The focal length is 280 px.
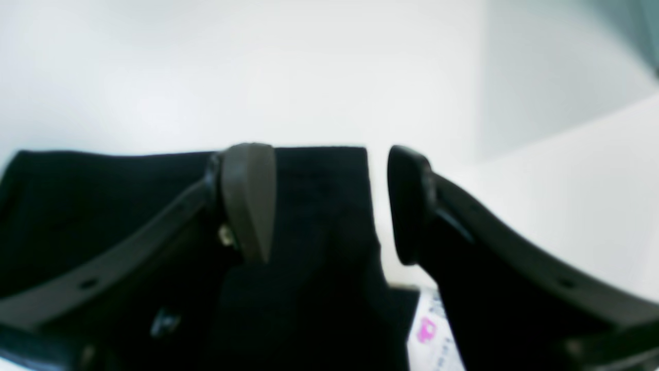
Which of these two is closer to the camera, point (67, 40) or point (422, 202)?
point (422, 202)

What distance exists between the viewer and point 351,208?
0.507ft

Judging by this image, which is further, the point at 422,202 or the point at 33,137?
the point at 33,137

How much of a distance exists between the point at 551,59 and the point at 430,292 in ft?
0.529

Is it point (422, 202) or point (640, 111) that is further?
point (640, 111)

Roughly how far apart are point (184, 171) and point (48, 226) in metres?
0.076

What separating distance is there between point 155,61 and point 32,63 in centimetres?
7.5

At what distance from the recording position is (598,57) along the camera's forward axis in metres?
0.175

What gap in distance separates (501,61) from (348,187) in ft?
0.407

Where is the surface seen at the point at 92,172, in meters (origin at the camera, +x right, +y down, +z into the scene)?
(-0.130, -0.007, 0.153)

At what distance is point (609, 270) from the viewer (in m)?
0.152

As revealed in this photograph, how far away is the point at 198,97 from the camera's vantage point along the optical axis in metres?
0.166

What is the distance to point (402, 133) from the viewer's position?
0.164 meters

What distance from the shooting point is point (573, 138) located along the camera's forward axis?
164 mm

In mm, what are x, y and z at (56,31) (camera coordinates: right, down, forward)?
(-169, -95, 171)

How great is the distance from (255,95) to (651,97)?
0.799 feet

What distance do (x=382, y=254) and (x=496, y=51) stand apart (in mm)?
144

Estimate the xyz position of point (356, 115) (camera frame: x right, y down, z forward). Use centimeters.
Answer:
(1.5, -4.1, 16.6)

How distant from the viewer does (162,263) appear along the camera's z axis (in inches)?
2.40

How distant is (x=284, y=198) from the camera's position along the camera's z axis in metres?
0.155

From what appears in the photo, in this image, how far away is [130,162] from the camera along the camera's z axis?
0.511 ft
